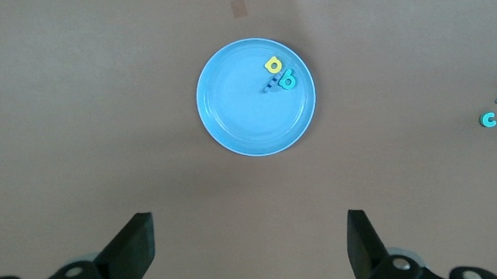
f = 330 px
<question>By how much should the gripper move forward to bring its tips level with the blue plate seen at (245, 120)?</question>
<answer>Around 40.2 cm forward.</answer>
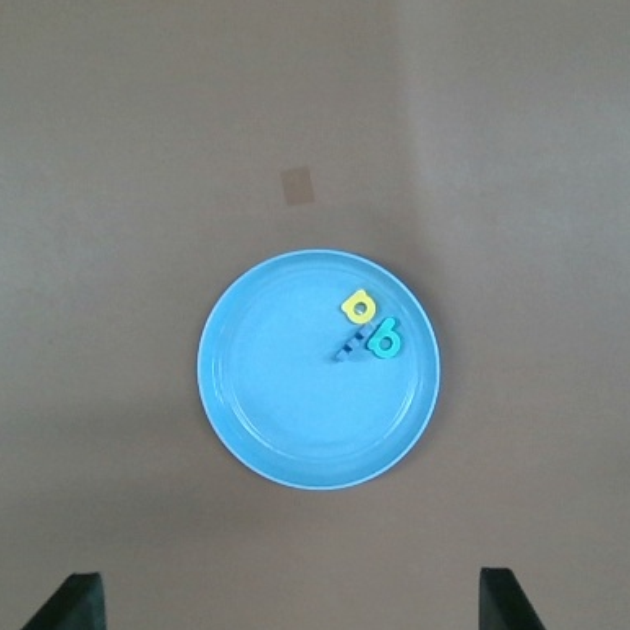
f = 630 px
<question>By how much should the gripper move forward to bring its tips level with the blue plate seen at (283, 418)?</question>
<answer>Around 37.3 cm forward.</answer>
